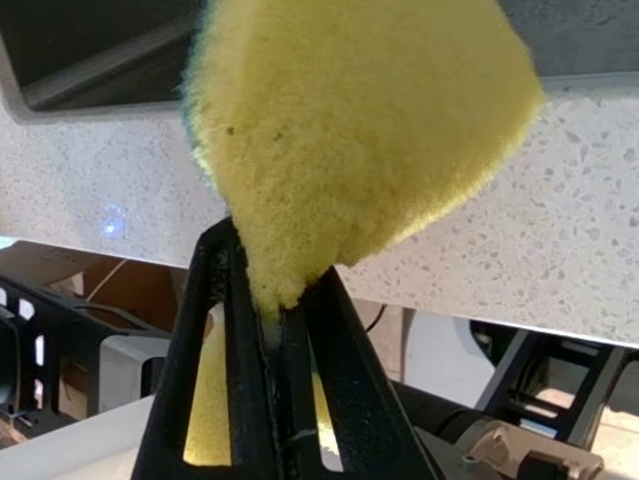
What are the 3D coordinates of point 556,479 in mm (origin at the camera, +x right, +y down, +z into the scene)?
(221, 228, 741)

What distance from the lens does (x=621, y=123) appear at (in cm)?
27.2

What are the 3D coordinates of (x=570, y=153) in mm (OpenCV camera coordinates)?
(88, -31, 287)

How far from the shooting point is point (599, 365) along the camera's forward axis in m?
0.950

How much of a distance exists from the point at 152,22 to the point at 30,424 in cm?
39.3

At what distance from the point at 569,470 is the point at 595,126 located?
1.866ft

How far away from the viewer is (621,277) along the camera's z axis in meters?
0.296

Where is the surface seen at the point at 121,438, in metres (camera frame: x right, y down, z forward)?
(-0.118, 0.118, 0.424)

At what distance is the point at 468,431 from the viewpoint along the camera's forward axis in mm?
547

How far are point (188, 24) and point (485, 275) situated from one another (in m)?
0.411

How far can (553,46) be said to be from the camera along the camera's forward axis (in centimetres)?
32.8

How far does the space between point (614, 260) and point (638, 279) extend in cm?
1.1

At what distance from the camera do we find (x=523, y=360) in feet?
3.247

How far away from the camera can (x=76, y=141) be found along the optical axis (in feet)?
1.553

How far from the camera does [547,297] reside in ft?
1.042

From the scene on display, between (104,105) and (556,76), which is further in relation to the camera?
(104,105)

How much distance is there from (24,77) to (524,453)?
0.502 metres

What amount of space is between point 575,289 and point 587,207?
0.119 ft

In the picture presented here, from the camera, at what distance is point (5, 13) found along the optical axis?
50.5 cm
